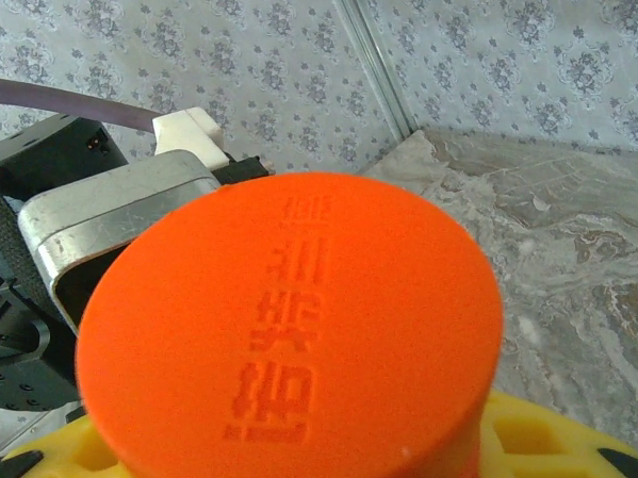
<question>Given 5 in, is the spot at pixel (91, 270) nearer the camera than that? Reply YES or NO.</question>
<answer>YES</answer>
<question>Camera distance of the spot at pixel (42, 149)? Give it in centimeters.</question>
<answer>Its depth is about 14.8 cm.</answer>
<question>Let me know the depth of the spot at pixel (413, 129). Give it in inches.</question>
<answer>It's about 32.8 in away.</answer>
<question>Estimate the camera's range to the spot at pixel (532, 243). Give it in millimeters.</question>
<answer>Somewhere near 461 mm.</answer>
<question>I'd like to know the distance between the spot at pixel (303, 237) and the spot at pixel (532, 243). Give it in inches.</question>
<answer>Around 18.3 in.</answer>
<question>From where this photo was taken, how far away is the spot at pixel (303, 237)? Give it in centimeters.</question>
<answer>Its depth is about 6.2 cm.</answer>
